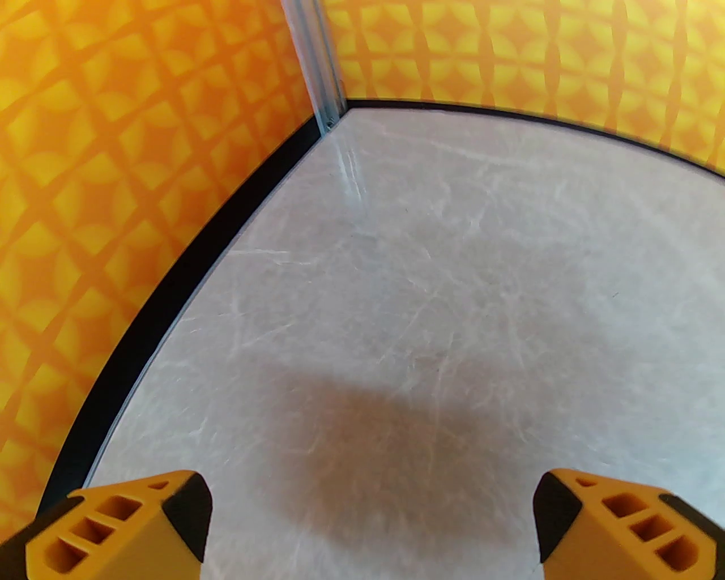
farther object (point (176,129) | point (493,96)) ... Point (493,96).
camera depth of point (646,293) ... 7.9 inches.
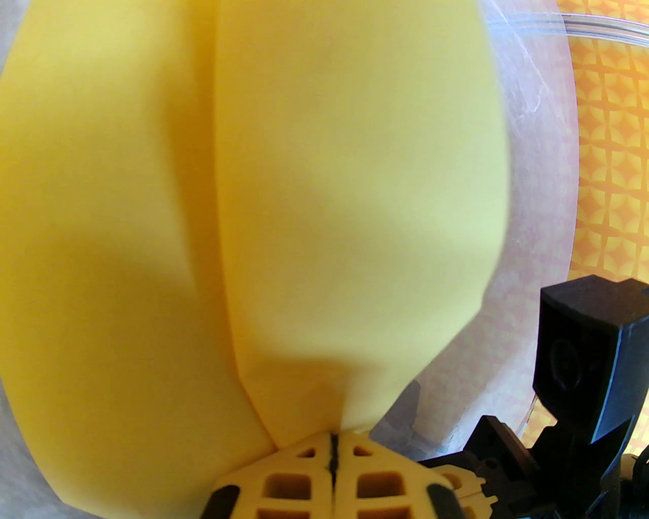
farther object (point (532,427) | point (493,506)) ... Point (532,427).
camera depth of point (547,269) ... 10.5 inches.
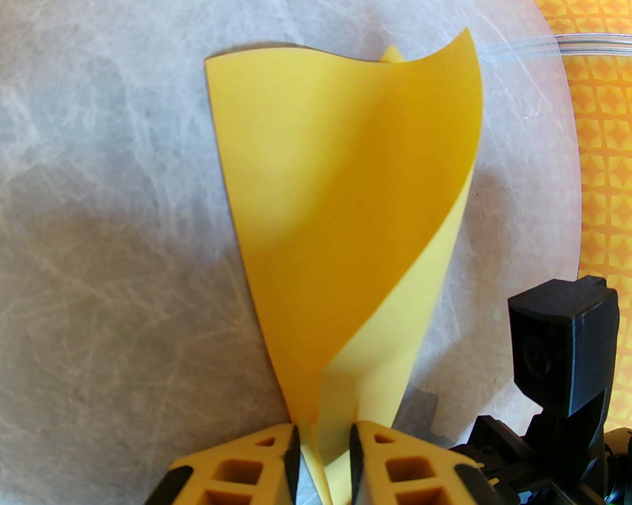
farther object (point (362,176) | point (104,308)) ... Point (362,176).
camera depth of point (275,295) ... 3.2 inches.
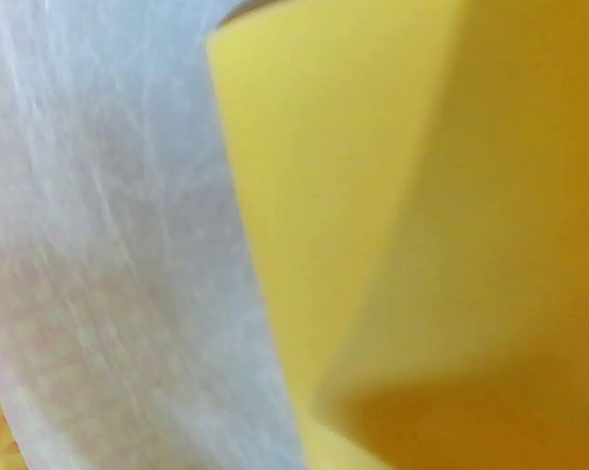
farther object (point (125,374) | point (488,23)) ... Point (125,374).
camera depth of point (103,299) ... 7.1 inches.
